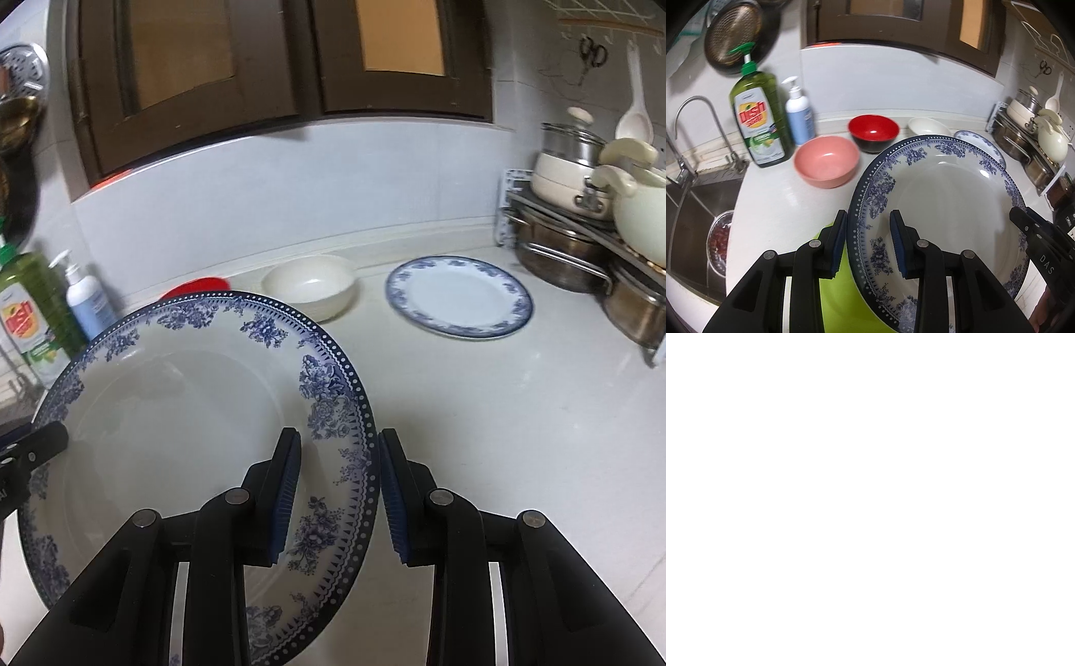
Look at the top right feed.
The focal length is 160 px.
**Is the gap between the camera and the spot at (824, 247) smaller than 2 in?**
no

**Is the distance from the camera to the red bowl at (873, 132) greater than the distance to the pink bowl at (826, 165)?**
yes

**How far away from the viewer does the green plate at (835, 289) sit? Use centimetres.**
17.3 cm from the camera.

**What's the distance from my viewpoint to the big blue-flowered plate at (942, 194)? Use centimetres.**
Maybe 15.1 cm.

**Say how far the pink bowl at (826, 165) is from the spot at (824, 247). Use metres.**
It comes to 0.264 m.

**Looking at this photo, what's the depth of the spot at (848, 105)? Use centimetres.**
Estimated at 39.3 cm.

